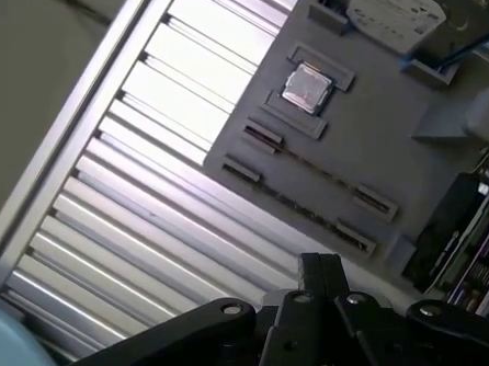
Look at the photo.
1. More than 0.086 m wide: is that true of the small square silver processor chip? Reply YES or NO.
NO
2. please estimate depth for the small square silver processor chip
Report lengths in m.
0.360
